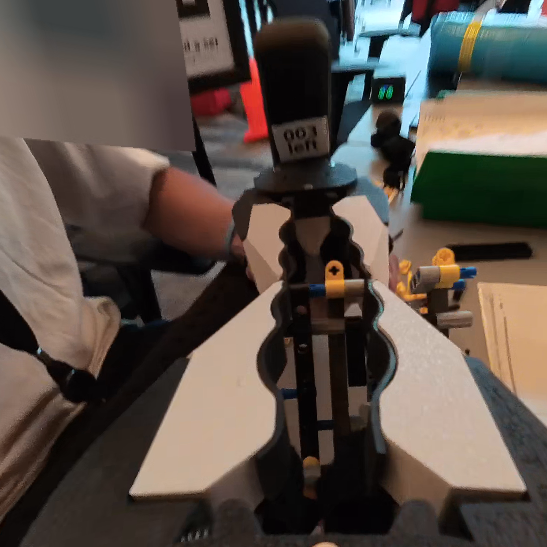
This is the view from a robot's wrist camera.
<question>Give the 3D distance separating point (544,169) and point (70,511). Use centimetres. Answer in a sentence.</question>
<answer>From point (544,169) to point (70,511) it is 50.4 cm.</answer>
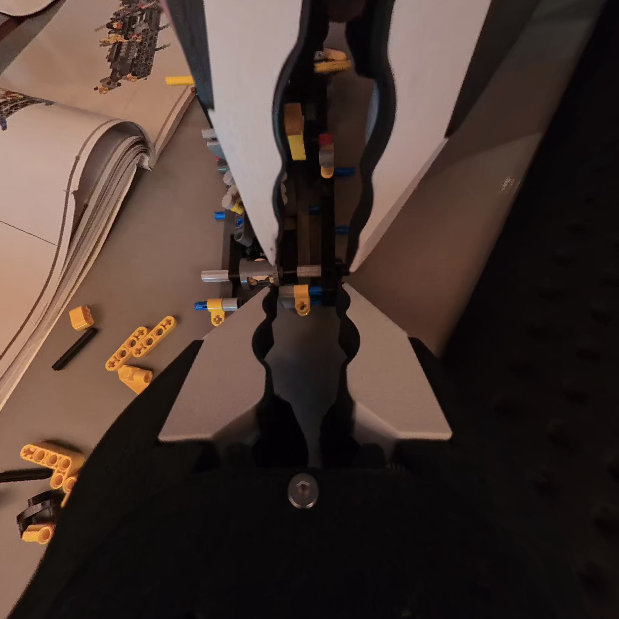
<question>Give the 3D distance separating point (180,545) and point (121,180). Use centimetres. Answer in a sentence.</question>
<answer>From point (180,545) to point (121,180) it is 22.2 cm.</answer>
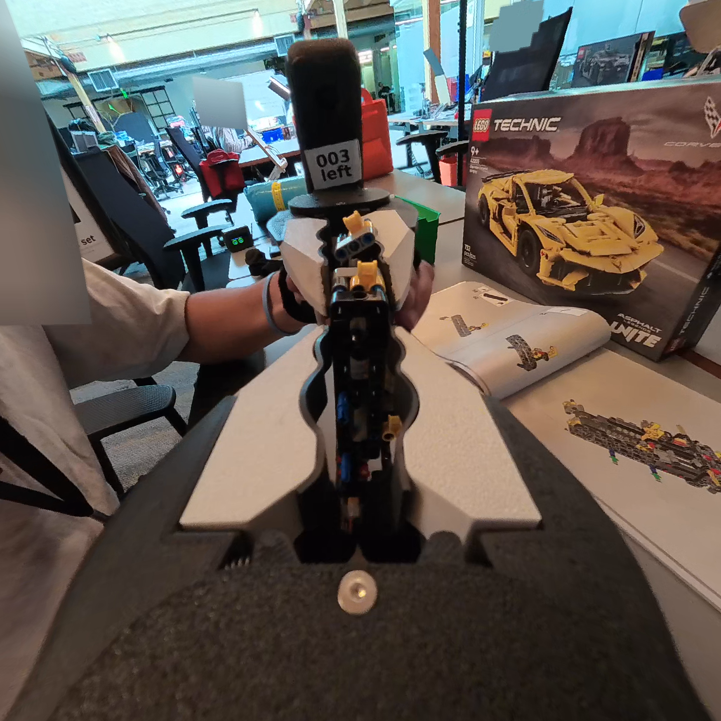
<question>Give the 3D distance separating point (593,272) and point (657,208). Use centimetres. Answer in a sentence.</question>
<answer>From point (593,272) to point (657,208) it is 9.5 cm.</answer>
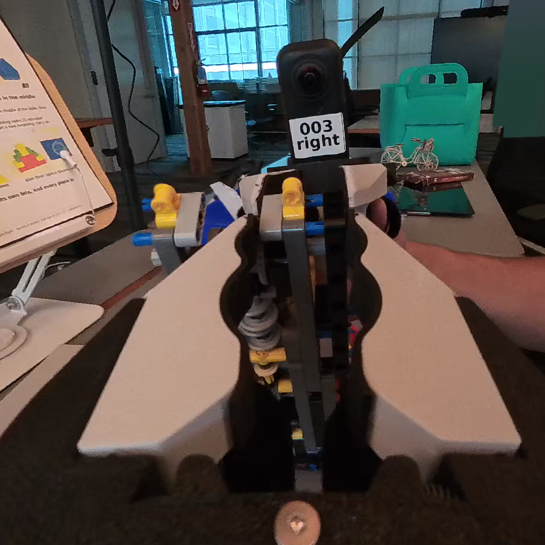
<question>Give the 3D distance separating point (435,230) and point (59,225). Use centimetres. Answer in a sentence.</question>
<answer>From point (435,230) to point (59,225) it is 62.8 cm.</answer>
